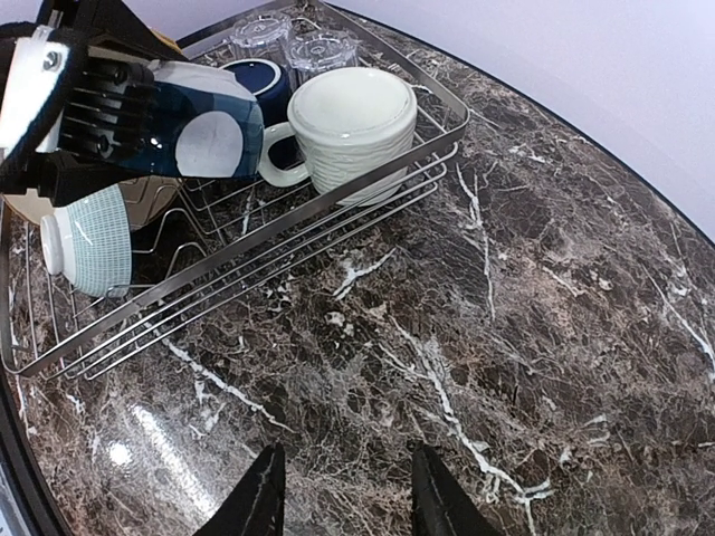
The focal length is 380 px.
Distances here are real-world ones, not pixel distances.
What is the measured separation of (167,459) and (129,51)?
29.4 centimetres

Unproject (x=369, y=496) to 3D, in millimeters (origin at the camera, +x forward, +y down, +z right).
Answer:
(249, 169, 16)

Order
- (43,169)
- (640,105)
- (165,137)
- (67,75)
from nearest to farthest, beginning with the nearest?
1. (67,75)
2. (43,169)
3. (165,137)
4. (640,105)

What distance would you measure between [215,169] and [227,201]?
189 mm

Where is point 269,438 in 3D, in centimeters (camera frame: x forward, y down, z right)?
(27.4, 13.2, -6.0)

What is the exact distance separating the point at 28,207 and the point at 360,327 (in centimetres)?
32.4

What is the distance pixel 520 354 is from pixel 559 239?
12.6 centimetres

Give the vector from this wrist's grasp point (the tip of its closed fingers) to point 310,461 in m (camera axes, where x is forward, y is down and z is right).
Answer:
(0.171, 0.094, -0.028)

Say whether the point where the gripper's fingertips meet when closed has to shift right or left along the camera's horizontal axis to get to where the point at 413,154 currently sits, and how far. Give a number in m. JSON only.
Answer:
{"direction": "right", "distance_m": 0.044}

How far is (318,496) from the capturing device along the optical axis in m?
0.25

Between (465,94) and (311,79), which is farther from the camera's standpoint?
(465,94)

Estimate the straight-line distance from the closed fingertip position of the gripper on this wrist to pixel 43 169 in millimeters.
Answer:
181

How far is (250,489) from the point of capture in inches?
2.74

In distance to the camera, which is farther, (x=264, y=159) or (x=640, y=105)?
(x=640, y=105)

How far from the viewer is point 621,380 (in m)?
0.27

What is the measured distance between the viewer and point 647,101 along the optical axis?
31.6 cm

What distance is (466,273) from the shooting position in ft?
1.07

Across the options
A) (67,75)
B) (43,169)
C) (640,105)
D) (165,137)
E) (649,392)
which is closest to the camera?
(67,75)

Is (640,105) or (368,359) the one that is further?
(640,105)

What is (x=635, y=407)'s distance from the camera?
10.06 inches

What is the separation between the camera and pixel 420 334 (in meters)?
0.30

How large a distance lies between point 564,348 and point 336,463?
0.21 m

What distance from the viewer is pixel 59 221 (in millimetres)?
234

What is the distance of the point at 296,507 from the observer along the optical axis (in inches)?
9.76

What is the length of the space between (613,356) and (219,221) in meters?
0.40

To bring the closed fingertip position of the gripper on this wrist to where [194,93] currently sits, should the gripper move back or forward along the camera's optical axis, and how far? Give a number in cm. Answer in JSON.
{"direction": "forward", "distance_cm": 8.5}

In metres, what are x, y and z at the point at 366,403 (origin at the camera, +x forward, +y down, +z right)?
(0.282, 0.104, 0.015)
